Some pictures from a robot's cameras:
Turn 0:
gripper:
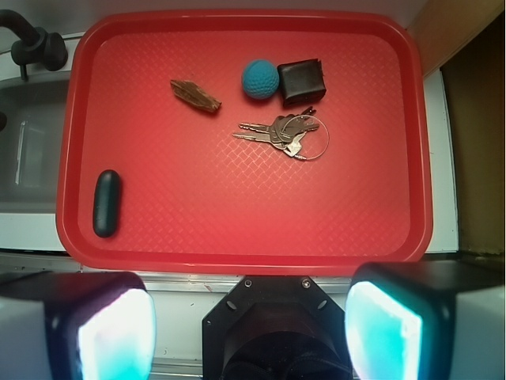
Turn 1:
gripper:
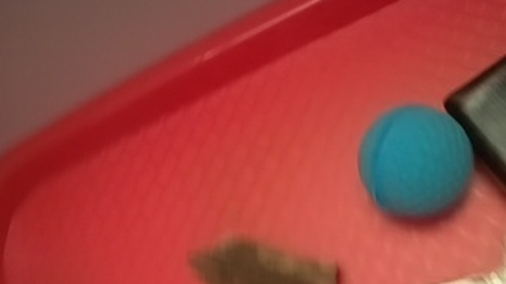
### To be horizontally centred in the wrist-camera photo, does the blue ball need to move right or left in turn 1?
left

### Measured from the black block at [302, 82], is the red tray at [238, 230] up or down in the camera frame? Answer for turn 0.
down

